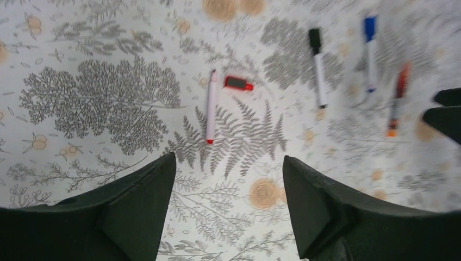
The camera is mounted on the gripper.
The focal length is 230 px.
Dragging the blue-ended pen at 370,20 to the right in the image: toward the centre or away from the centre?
away from the centre
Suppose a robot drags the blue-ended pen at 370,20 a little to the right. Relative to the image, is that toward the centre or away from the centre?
away from the centre
